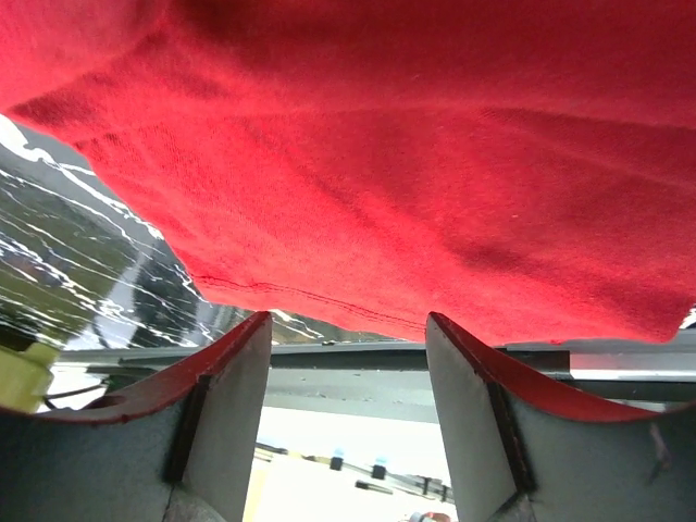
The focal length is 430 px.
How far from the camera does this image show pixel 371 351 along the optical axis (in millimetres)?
291

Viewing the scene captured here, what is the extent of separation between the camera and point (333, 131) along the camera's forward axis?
11.3 centimetres

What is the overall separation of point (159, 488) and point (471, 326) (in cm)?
14.8

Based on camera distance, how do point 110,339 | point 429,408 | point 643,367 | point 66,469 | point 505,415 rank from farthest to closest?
point 110,339 → point 429,408 → point 643,367 → point 505,415 → point 66,469

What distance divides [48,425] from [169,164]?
0.106 m

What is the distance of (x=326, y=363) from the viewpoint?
0.310 meters

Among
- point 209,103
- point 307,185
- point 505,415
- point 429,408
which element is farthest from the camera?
point 429,408

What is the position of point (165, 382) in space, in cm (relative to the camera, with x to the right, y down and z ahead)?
(-3.8, 2.4, 8.6)

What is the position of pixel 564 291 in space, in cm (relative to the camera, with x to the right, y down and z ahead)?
(7.2, 0.9, 14.3)

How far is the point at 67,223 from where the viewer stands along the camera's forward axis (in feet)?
0.668

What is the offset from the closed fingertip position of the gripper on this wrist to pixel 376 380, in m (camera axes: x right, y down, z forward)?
(0.019, 0.061, 0.150)

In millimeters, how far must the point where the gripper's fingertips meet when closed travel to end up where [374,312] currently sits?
52

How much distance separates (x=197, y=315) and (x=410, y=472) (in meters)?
0.611

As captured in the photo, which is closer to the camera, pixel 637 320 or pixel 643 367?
pixel 637 320

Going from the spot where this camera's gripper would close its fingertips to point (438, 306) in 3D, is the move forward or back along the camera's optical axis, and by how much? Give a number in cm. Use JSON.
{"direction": "forward", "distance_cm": 3.0}

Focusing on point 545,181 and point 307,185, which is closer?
point 545,181

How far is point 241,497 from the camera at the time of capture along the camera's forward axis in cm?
11.1

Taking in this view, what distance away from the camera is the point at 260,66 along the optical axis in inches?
3.68

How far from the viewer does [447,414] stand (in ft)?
0.392

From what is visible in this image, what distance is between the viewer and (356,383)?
0.321m

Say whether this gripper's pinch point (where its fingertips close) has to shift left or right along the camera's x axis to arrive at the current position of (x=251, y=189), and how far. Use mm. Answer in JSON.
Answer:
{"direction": "left", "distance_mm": 31}

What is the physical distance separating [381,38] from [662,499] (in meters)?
0.085

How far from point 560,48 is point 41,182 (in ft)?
0.634

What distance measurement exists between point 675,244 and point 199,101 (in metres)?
0.133

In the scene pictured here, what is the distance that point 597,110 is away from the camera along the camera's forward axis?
0.087 metres

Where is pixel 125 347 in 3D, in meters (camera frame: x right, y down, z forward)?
(-0.229, 0.083, 0.427)

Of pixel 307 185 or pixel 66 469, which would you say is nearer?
pixel 66 469
